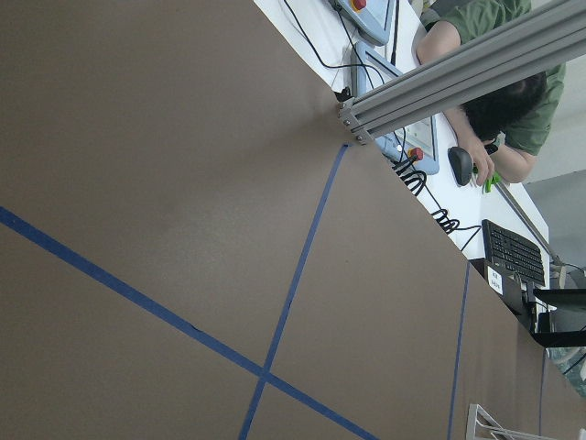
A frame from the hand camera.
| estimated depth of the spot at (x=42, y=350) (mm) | 307 |
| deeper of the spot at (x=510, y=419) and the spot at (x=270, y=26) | spot at (x=510, y=419) |
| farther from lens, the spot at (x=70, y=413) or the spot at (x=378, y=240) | spot at (x=378, y=240) |
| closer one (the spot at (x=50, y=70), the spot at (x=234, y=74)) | spot at (x=50, y=70) |
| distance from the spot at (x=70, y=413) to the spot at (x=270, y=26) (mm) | 490 |
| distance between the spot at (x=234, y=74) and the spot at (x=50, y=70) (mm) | 203 |
